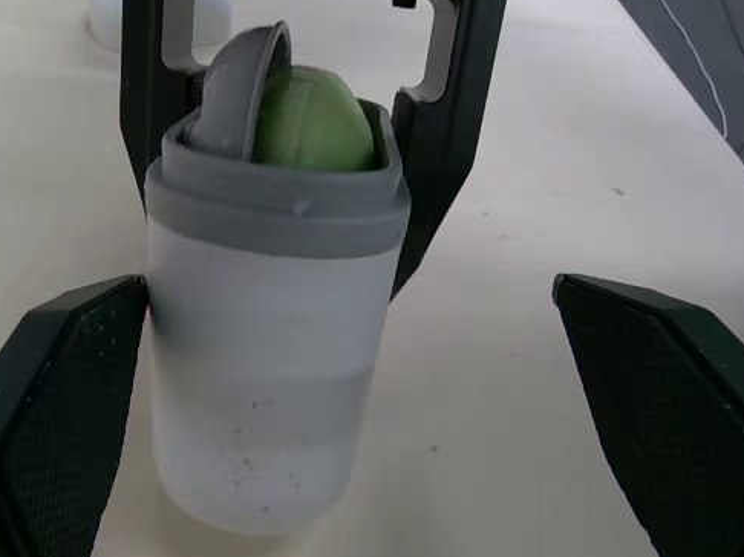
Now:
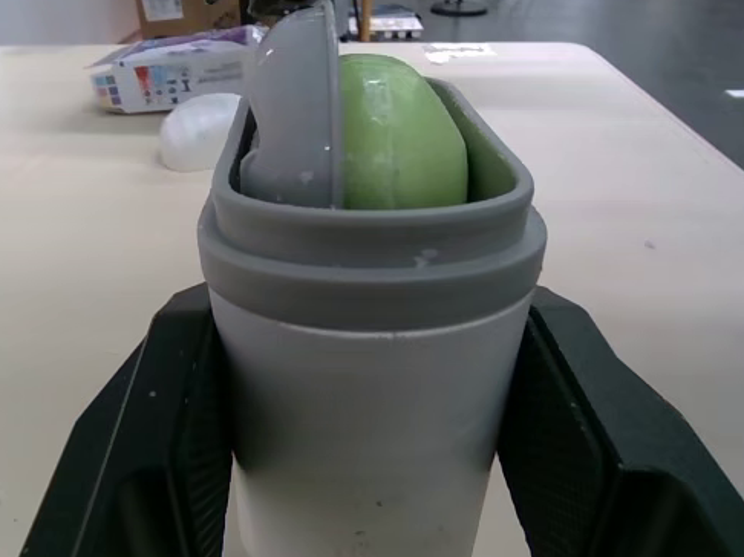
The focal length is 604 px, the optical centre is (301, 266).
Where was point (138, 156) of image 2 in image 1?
[57, 19]
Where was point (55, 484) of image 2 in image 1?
on the gripper
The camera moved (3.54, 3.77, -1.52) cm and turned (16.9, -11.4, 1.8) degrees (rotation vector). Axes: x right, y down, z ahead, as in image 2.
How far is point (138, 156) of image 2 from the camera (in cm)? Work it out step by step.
In image 1: (57, 19)
Lens distortion: small
Without the rotation = (57, 19) rotated by (-16.9, 11.4, -1.8) degrees = (196, 223)
Shift in y = 223 − 156 = 67 px
Pixels from centre = 223 − 266 = -43 px
Depth = (focal length × move down − pixels from centre × move ahead) / shift = (604 × 3.77 − (-43) × (-1.52)) / 67 = (2277.08 − 65.36) / 67 = 2211.72 / 67 = 33.0 cm
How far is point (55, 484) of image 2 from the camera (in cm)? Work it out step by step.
In image 1: it moves with the camera, so can't triangulate
Depth by eye ≈ 6.1 cm
